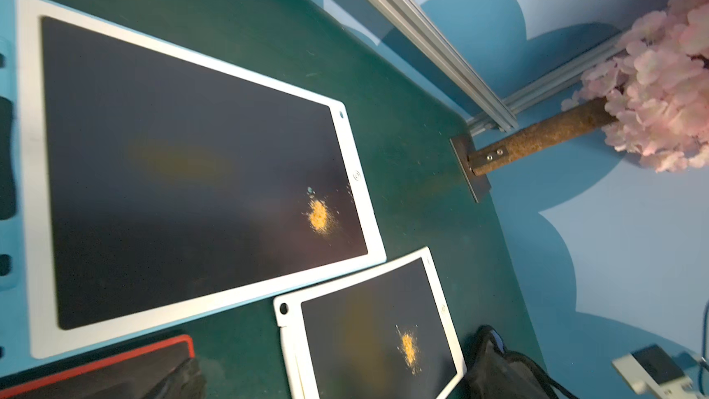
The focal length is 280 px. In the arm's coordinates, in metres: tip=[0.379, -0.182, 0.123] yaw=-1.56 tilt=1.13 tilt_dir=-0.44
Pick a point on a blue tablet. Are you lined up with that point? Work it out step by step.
Blue tablet: at (168, 189)
Spot straight below the gripper: (218, 354)
Offset right in the image ≈ -0.050 m
Offset up in the image ≈ 0.087 m
Image right, in the arm's axes = (cos(yaw), sin(yaw)) = (cos(-1.56), sin(-1.56)) = (0.011, -1.000)
Image up, in the arm's axes = (-sin(yaw), cos(yaw)) = (1.000, 0.011)
Move = offset right * image right + offset up * image up = -0.050 * (0.011, -1.000) + 0.087 * (1.000, 0.011) = (0.086, 0.051) m
New position = tip + move = (0.379, -0.182) + (0.086, 0.051) = (0.465, -0.131) m
Distance to move = sqrt(0.086^2 + 0.051^2) = 0.100 m
Lined up (within 0.02 m)? 0.100 >= 0.02, so no
